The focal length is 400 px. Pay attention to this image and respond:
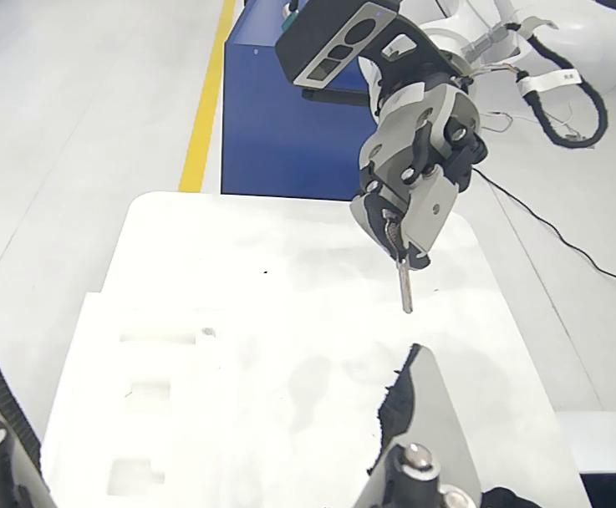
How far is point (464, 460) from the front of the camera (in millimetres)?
92

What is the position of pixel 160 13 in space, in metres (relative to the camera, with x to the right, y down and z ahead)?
(-1.138, -1.895, 3.250)

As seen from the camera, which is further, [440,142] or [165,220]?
[165,220]

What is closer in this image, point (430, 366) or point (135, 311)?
point (430, 366)

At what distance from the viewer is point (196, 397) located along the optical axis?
1.363ft

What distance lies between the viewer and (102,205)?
158.6 cm

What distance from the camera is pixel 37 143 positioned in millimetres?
1839

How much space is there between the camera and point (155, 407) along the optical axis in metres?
0.400

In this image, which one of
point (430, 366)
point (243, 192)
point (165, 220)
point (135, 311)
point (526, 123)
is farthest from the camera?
point (526, 123)

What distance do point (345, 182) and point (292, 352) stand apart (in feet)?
1.306

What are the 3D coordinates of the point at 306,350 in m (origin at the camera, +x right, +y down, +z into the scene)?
(0.000, 0.126, 0.533)

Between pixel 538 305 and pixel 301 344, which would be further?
pixel 538 305

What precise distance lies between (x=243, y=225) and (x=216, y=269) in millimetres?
116

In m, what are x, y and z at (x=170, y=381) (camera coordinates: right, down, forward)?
(-0.154, 0.144, 0.427)

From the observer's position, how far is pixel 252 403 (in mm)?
458

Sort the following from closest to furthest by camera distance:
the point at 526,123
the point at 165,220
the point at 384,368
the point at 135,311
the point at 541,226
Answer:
the point at 135,311 < the point at 384,368 < the point at 165,220 < the point at 541,226 < the point at 526,123

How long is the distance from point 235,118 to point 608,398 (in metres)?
1.363

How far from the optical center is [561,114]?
9.254 ft

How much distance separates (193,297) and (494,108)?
2625 mm

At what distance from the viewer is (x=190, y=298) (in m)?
0.559

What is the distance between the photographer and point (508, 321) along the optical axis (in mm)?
638

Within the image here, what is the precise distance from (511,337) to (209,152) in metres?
1.655

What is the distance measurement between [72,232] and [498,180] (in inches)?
75.40
